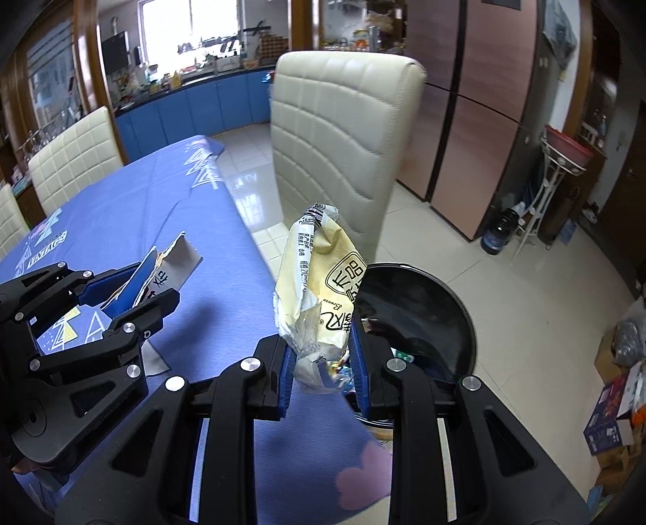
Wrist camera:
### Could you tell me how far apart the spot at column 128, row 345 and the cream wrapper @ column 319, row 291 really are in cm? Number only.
9.8

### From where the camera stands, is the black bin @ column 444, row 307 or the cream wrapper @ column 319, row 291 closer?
cream wrapper

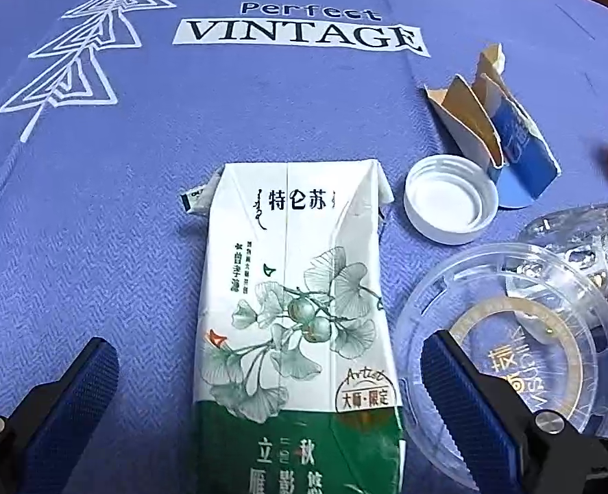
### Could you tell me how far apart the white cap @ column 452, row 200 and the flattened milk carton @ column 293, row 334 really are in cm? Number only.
10.2

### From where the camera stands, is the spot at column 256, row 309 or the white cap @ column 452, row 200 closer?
spot at column 256, row 309

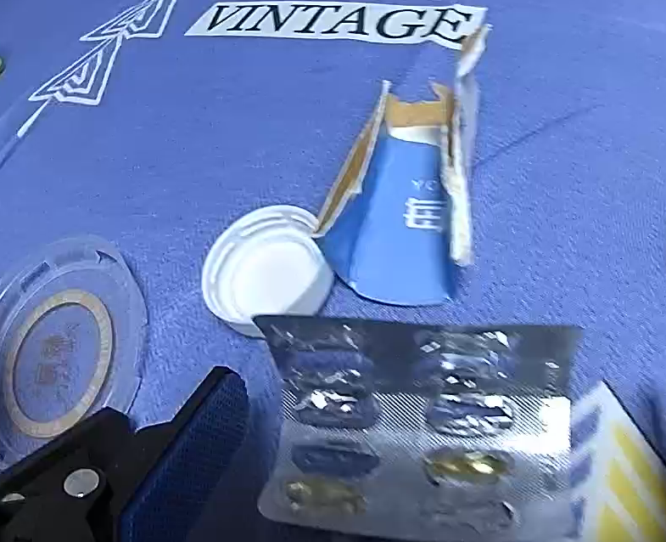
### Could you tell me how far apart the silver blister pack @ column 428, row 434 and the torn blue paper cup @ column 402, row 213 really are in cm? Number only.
6.9

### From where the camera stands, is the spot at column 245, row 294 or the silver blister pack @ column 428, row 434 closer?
silver blister pack @ column 428, row 434

